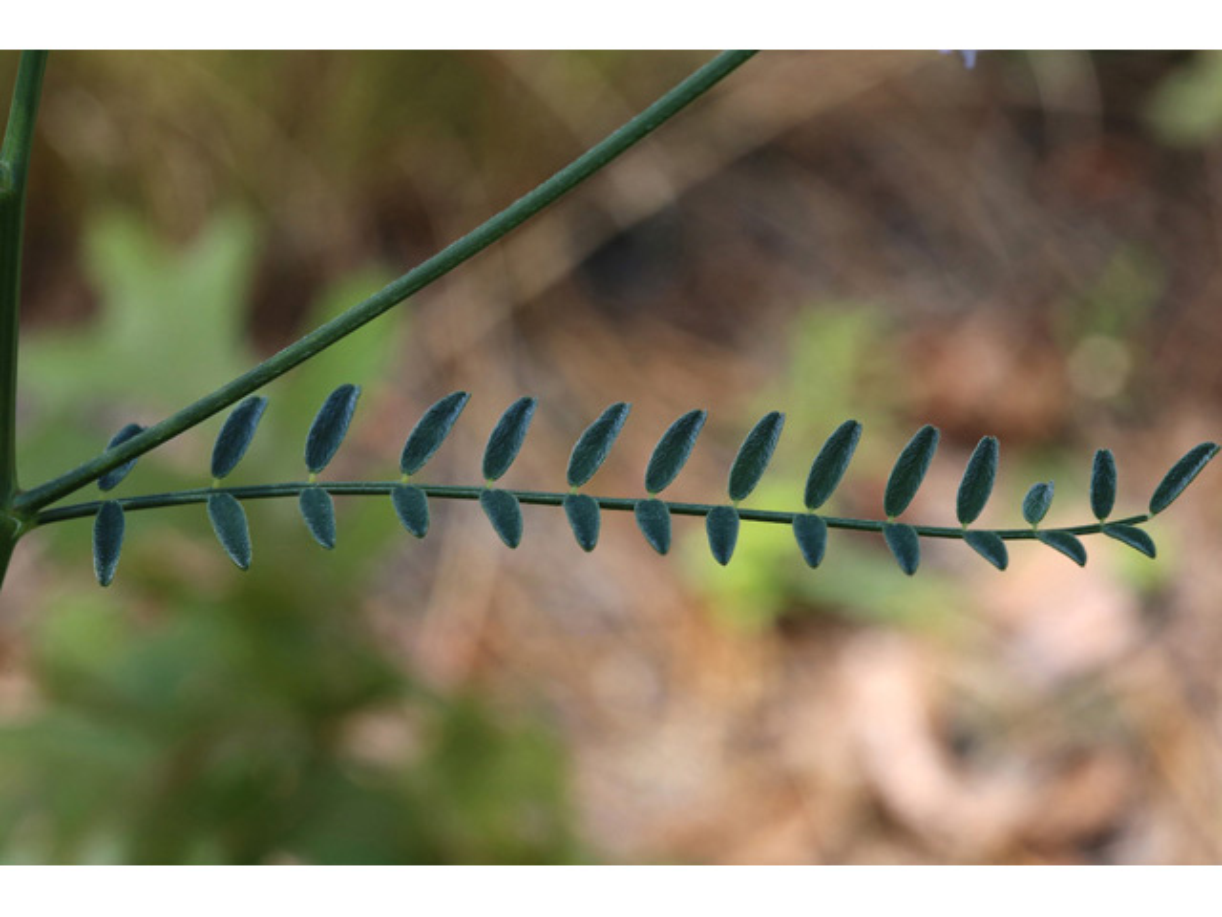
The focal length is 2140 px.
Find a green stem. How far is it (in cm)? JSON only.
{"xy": [524, 497], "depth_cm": 19.4}
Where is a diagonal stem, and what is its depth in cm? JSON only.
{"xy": [394, 287], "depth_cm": 18.8}
